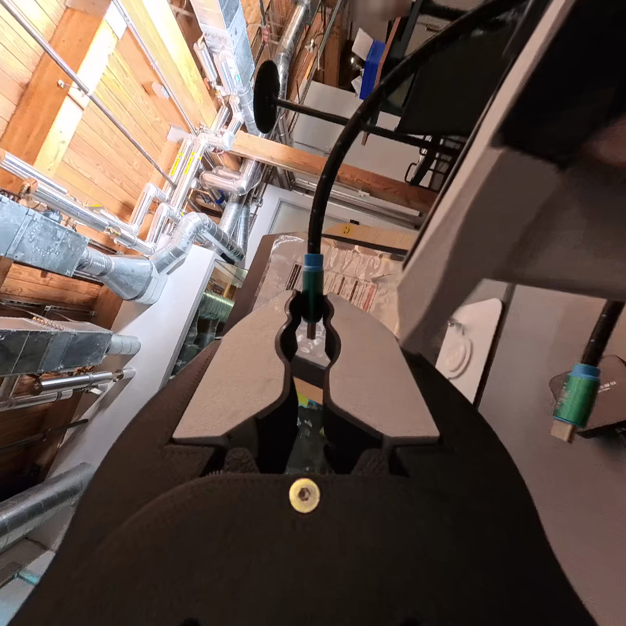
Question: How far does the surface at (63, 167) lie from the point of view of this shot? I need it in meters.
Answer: about 2.16 meters

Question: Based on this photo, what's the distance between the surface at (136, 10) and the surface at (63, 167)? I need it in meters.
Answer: about 1.27 meters

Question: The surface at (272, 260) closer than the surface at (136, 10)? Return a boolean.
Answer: true

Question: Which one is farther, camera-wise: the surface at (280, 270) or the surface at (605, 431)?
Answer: the surface at (280, 270)

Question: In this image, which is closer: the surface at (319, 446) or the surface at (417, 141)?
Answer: the surface at (417, 141)

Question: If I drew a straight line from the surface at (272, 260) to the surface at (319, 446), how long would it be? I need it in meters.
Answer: about 3.28 meters

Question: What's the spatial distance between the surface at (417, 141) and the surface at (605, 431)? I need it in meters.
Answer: about 2.01 meters

